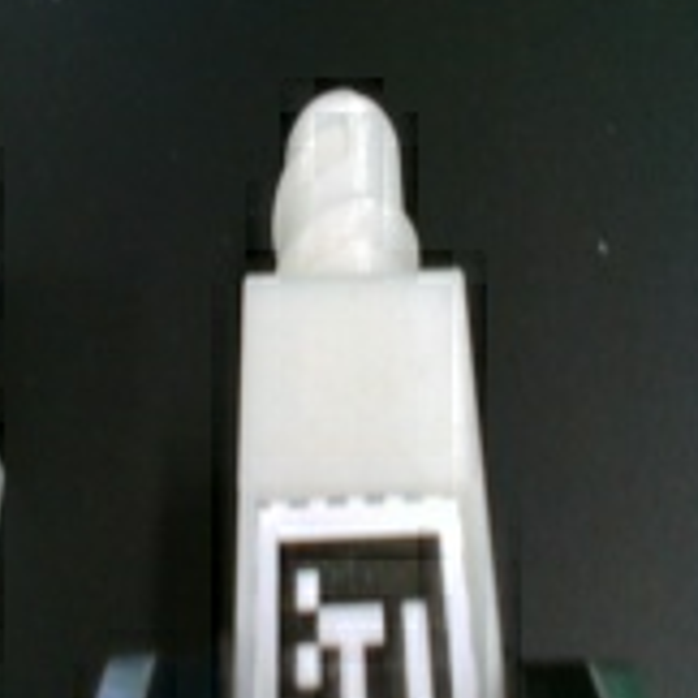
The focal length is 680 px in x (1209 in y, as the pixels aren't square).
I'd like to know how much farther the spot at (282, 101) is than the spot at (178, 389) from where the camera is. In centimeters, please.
2.2 centimeters
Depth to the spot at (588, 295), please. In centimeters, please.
13.0 centimeters
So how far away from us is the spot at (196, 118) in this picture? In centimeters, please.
13.9 centimeters
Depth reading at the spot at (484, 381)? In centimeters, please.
12.3 centimeters
